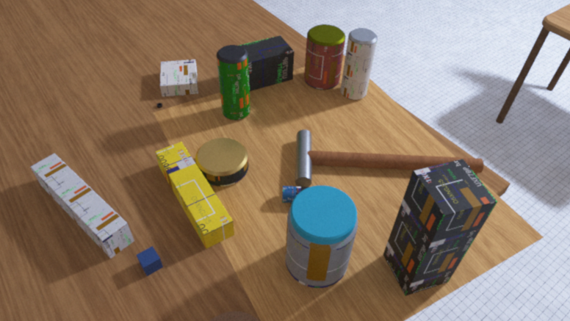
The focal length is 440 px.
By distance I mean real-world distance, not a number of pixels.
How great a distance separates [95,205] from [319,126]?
404 mm

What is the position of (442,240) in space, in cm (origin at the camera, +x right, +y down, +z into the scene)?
(18.0, 9.1, 50.1)

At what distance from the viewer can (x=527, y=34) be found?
227.0 cm

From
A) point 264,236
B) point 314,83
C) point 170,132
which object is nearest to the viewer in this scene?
point 264,236

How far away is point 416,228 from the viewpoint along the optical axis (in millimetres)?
521

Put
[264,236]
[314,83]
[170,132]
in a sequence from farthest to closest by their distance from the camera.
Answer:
[314,83], [170,132], [264,236]

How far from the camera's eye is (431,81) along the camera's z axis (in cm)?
197.4

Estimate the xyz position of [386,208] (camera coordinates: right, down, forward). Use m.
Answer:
(0.161, 0.075, 0.694)

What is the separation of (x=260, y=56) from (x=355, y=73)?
18.5cm

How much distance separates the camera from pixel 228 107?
79.8 cm

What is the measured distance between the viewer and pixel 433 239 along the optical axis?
492 millimetres

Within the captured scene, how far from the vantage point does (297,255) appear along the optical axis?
0.55 m

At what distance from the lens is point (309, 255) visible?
21.13 inches

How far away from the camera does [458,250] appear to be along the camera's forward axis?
0.54 meters

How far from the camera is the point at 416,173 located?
498mm

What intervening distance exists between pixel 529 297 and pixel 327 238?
3.463ft

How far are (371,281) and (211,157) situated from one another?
0.31 meters

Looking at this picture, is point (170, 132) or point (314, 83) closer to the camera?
point (170, 132)

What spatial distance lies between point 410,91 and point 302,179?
1365mm

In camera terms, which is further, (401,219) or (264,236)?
(264,236)

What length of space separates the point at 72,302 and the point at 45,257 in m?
0.09

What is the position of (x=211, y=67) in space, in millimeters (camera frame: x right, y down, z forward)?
(-155, -197, 935)
